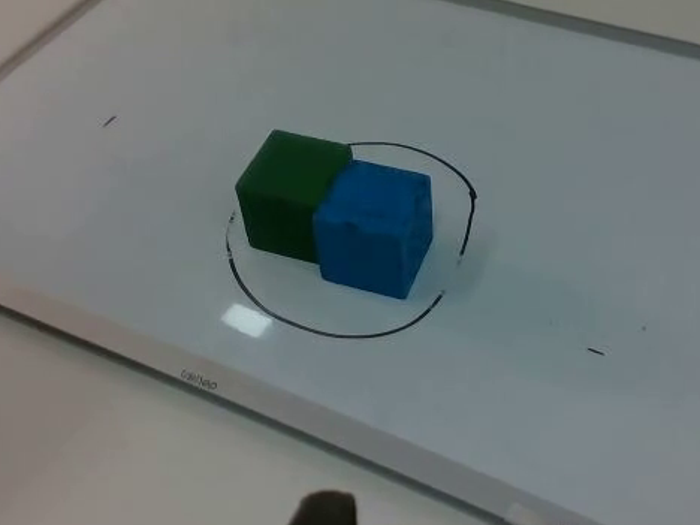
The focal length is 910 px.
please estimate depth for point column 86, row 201 The depth is 57.5 cm.
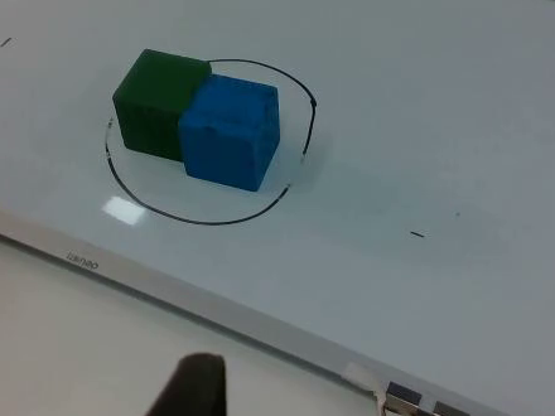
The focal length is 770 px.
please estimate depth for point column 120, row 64 The depth is 58.3 cm.
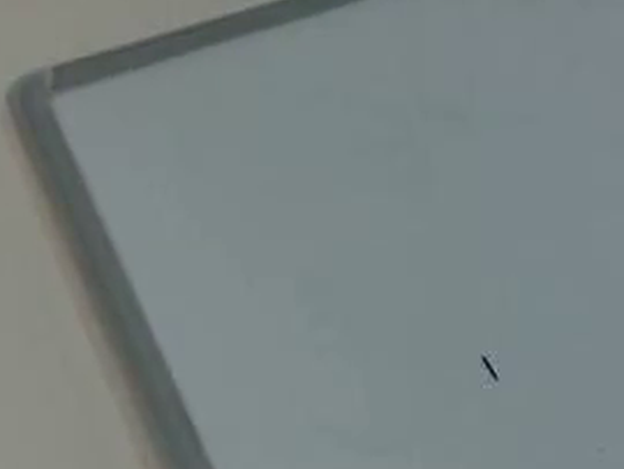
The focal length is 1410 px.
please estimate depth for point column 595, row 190 The depth is 56.8 cm.
